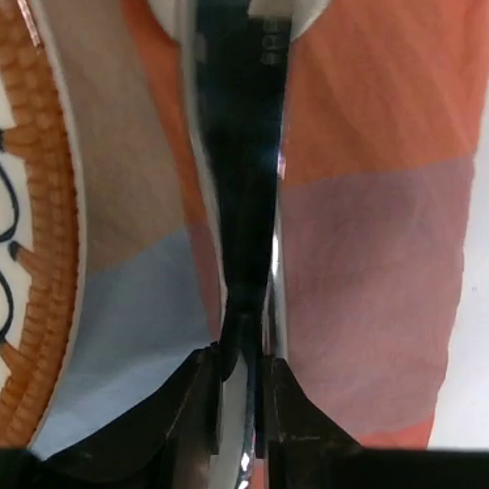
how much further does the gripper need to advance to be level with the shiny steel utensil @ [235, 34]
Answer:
Around 3.0 cm.
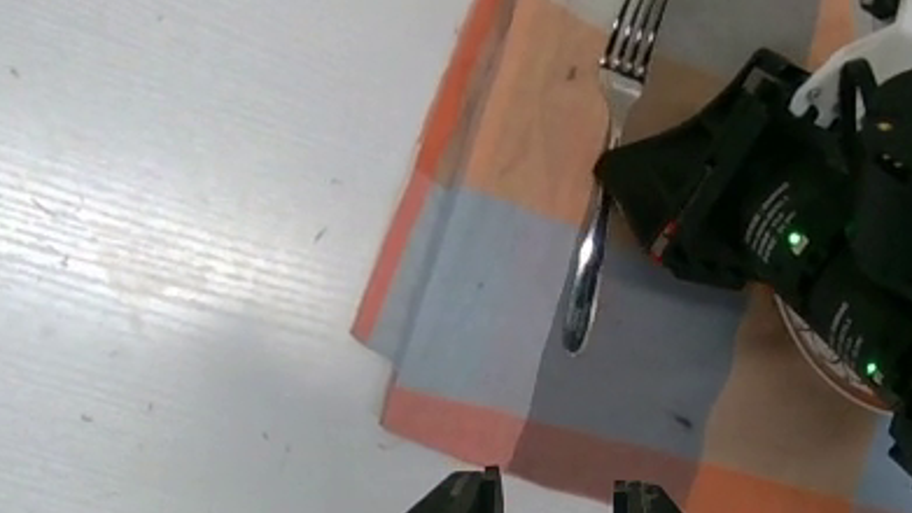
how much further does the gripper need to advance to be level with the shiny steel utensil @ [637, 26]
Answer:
Around 36.5 cm.
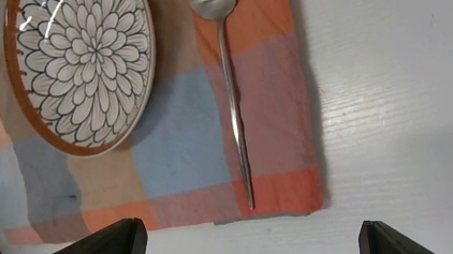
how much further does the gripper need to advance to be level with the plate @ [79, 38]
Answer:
Around 29.6 cm.
